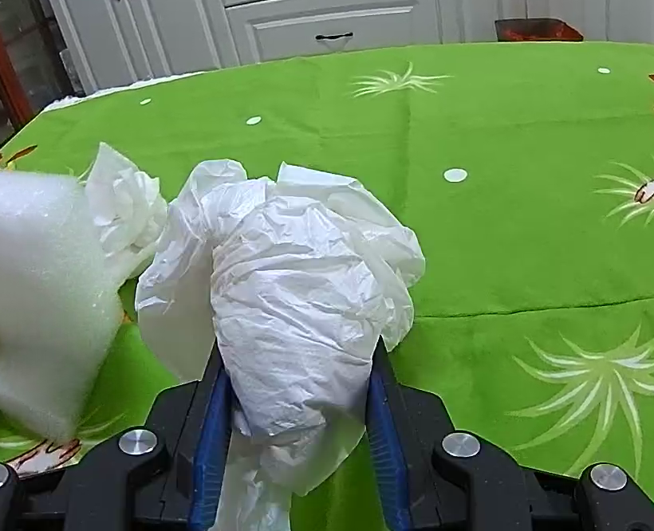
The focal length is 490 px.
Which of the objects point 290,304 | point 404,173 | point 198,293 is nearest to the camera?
point 290,304

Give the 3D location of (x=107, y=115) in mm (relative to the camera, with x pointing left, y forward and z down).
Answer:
(206, 415, -140)

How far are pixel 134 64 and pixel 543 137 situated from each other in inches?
73.60

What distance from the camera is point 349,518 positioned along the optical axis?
132 millimetres

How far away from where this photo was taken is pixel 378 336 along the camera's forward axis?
0.360ft

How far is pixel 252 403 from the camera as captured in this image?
0.311 feet

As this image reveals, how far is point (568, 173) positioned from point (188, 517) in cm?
23.9

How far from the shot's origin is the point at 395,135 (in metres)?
0.285

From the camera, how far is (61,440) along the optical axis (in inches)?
6.51

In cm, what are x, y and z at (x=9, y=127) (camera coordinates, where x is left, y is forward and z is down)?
(138.1, 175.8, -58.2)

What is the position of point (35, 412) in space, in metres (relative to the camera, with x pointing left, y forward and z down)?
(0.114, 0.165, 0.061)

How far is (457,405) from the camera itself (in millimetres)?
154

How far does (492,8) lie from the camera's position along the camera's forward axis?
1365mm

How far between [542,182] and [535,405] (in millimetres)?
127

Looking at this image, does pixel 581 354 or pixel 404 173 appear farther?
pixel 404 173

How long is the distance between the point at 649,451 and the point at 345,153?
0.220 m

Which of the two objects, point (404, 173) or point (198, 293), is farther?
point (404, 173)

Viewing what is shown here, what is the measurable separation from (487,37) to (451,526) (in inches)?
65.50

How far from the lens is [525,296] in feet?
0.593

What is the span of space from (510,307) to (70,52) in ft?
6.934

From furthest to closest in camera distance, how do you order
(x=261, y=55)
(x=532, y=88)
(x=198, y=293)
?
(x=261, y=55)
(x=532, y=88)
(x=198, y=293)

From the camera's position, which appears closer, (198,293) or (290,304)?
(290,304)

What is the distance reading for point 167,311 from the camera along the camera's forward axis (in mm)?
132
